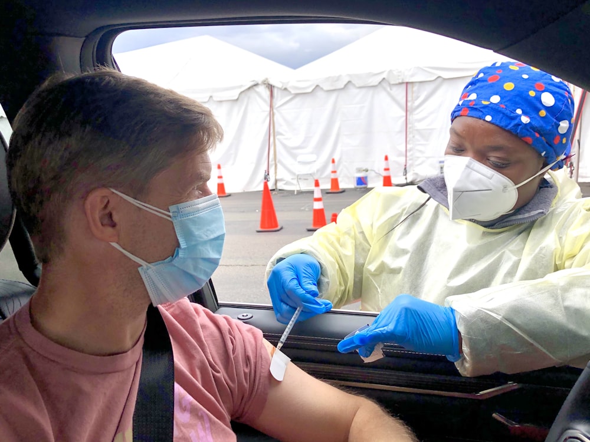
The distance between the lens and the mask ear loop at pixel x=144, y=205 is 937 mm.
The estimated width of the blue surgical mask at pixel x=190, y=251 is 170 mm.
The estimated depth of the blue latex glove at pixel x=410, y=329 from the camera is 1052 mm.
The direct distance between the blue surgical mask at pixel x=190, y=251 and the blue latex glove at pixel x=410, y=329 works out to 329 mm.
